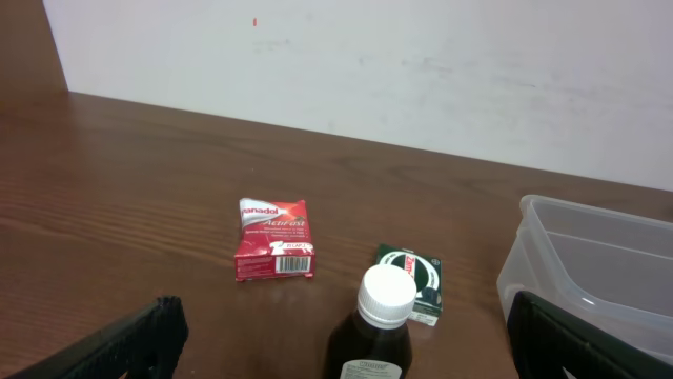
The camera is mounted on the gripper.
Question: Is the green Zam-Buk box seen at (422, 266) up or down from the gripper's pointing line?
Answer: The gripper should go down.

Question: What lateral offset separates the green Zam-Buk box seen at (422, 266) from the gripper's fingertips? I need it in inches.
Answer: Roughly 3.0 in to the right.

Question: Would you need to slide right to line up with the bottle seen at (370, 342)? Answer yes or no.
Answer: yes

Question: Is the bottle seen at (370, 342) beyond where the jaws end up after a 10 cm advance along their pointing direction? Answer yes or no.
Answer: no

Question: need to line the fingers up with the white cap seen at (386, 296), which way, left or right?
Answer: From what I can see, right.

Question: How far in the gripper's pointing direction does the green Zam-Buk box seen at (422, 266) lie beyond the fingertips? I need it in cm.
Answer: About 18.3 cm, forward only.

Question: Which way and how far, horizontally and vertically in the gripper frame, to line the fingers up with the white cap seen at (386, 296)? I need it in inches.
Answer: You'd move 1.0 in to the right and 2.1 in down.

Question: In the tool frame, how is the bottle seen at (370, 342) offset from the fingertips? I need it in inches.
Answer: In the end effector's own frame, reaching the bottle seen at (370, 342) takes a move of 0.7 in to the right, 3.3 in down and 2.3 in forward.

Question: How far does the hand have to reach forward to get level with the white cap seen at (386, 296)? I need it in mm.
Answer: Around 63 mm forward.

